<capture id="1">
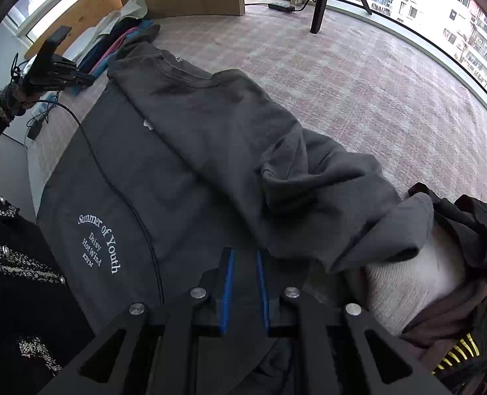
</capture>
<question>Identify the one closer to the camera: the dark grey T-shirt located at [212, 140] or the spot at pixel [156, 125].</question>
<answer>Pretty sure it's the dark grey T-shirt located at [212, 140].</answer>
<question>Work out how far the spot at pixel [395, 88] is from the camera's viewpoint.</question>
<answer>The spot at pixel [395, 88] sits about 21.4 centimetres away.</answer>
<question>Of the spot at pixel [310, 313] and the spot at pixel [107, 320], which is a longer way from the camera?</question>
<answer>The spot at pixel [107, 320], it's more distant.</answer>
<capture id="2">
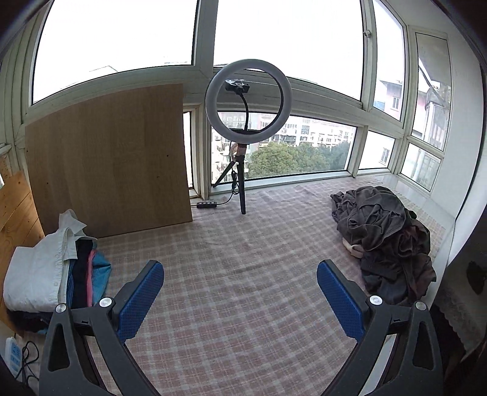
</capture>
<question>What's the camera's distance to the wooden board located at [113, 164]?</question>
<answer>Looks like 43.3 centimetres.</answer>
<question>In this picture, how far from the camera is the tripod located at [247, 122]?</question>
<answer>Approximately 51.7 centimetres.</answer>
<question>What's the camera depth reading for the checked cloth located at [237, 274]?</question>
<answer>Maybe 41.1 centimetres.</answer>
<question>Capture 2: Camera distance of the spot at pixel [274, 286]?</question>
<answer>Looks like 38.3 centimetres.</answer>
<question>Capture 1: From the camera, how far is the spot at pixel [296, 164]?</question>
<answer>It's roughly 17.1 centimetres from the lens.</answer>
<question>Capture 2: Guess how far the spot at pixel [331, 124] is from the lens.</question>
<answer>Somewhere near 84.5 centimetres.</answer>
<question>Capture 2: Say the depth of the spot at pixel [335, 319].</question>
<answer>About 29.7 centimetres.</answer>
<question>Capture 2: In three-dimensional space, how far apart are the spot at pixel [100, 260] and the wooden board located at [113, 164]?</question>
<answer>About 26.5 centimetres apart.</answer>
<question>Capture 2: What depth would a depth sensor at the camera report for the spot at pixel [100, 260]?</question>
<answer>Close to 37.0 centimetres.</answer>
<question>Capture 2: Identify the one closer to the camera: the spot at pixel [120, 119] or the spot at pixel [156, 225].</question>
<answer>Looks like the spot at pixel [120, 119].</answer>
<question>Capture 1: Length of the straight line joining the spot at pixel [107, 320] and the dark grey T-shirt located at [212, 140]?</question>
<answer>About 26.2 centimetres, straight-line.</answer>
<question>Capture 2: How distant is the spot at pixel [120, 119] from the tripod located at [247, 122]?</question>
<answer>roughly 37.2 centimetres</answer>
